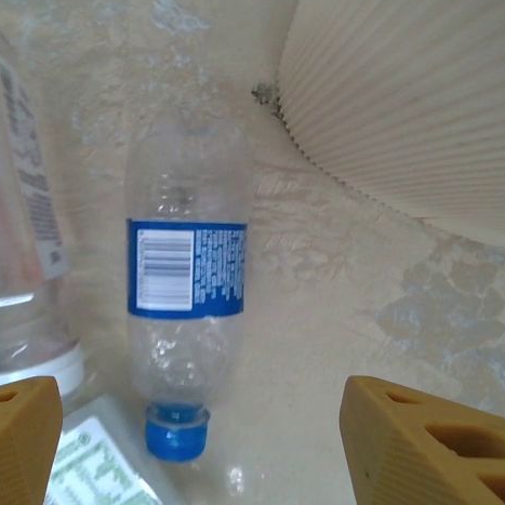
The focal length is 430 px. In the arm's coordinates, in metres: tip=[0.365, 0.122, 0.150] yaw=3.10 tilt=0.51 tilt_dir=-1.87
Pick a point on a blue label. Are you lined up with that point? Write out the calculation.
Blue label: pixel (185, 264)
Going straight down, the gripper lands at: (173, 328)
Error right in the image: about 0.005 m
Error up in the image: about 0.027 m
Image right, in the arm's axes = (cos(yaw), sin(yaw)) = (cos(3.10), sin(3.10)) = (-0.999, 0.042)
Image up, in the arm's axes = (-sin(yaw), cos(yaw)) = (-0.042, -0.999)
Move = error right * image right + error up * image up = 0.005 * (-0.999, 0.042) + 0.027 * (-0.042, -0.999) = (-0.006, -0.027) m
New position = tip + move = (0.365, 0.122) + (-0.006, -0.027) = (0.359, 0.095) m
Distance to move = sqrt((-0.006)^2 + (-0.027)^2) = 0.028 m
Lined up (within 0.02 m)? 0.028 >= 0.02, so no
